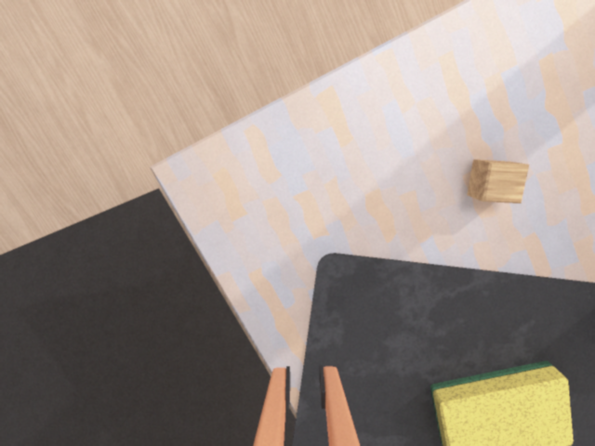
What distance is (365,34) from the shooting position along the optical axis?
99.9 centimetres

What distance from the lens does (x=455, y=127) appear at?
0.838 feet

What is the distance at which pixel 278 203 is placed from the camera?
27.1 cm

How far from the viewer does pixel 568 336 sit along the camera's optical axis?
0.293 meters

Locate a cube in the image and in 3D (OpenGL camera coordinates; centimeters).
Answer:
(497, 181), at (13.0, 2.7, -23.9)

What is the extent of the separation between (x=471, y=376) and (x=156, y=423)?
1.937 ft

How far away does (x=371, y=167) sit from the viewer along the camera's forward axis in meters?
0.263

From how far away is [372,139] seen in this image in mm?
258

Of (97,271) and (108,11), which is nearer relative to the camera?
(97,271)

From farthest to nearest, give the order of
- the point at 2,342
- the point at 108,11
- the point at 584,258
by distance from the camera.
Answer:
1. the point at 108,11
2. the point at 2,342
3. the point at 584,258

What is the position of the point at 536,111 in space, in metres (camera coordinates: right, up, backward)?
(0.164, 0.077, -0.252)

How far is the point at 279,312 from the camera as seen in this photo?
29.3 cm

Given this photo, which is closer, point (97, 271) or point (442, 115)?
point (442, 115)

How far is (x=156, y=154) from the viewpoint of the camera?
1.087 metres

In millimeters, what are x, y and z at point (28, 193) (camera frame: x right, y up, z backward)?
(-821, 89, -1121)

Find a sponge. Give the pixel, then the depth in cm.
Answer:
[505,408], 28.2 cm

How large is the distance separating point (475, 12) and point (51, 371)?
64.4cm

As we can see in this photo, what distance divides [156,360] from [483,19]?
768 mm

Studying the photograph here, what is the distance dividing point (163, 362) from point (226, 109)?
68.5 centimetres
